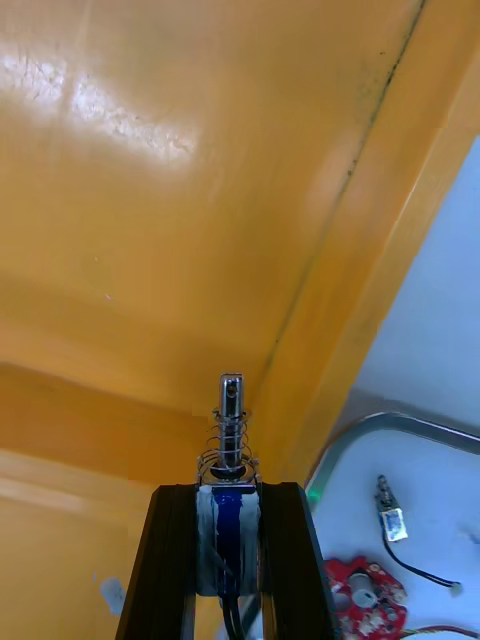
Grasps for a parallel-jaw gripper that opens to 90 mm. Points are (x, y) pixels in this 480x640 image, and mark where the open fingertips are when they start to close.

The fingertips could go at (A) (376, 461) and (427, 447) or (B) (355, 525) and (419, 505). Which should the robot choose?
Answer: B

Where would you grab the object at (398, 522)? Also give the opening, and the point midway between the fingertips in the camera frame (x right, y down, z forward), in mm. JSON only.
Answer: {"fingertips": [[362, 517], [410, 504]], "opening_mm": 36, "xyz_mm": [113, 146, 283]}

